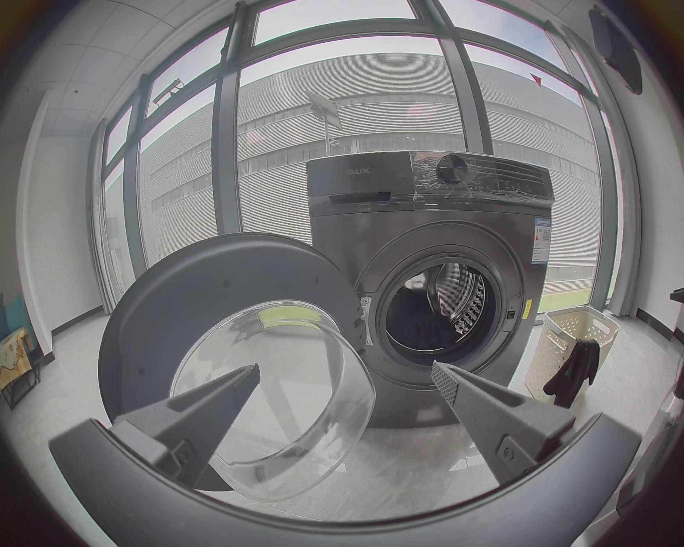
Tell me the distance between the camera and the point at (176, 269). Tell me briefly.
The camera is 14.0 centimeters from the point at (176, 269).

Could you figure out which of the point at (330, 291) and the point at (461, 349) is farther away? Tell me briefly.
The point at (461, 349) is the farther one.

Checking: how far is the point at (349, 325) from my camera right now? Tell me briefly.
It's roughly 35.0 centimeters from the lens.

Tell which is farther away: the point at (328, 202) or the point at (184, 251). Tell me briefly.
I'd go with the point at (328, 202).

